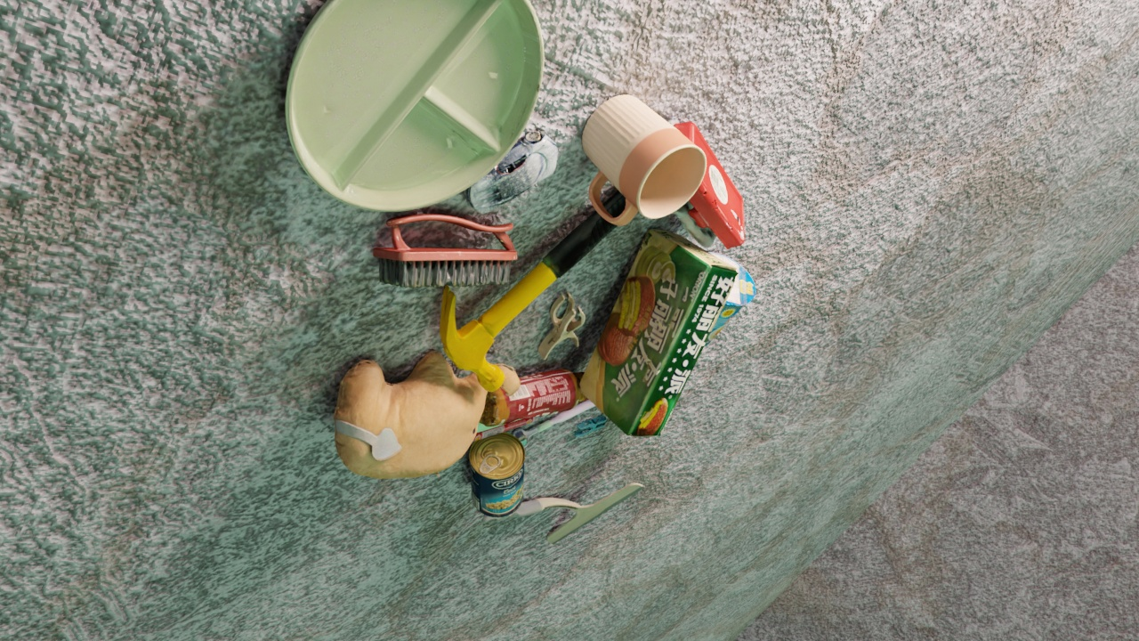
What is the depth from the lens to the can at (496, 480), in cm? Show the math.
Edges: (496, 434), (496, 517)
Physical size across the line of sight: about 11.5 cm
Size in pixels = 517 - 434 = 83 px
Focal length: about 820 px
Depth = focal length * physical size / size in pixels = 820 * 11.5 / 83 = 113.6 cm
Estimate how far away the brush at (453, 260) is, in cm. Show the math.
Edges: (372, 251), (516, 251)
Physical size across the line of sight: about 14.1 cm
Size in pixels = 516 - 372 = 144 px
Depth = focal length * physical size / size in pixels = 820 * 14.1 / 144 = 80.3 cm
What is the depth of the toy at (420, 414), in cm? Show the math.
Edges: (333, 414), (482, 414)
Physical size across the line of sight: about 16.9 cm
Size in pixels = 482 - 333 = 149 px
Depth = focal length * physical size / size in pixels = 820 * 16.9 / 149 = 93.0 cm
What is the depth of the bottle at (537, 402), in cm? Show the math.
Edges: (484, 407), (578, 385)
Physical size across the line of sight: about 12.6 cm
Size in pixels = sqrt((578 - 484)^2 + (407 - 385)^2) = 97 px
Depth = focal length * physical size / size in pixels = 820 * 12.6 / 97 = 106.5 cm
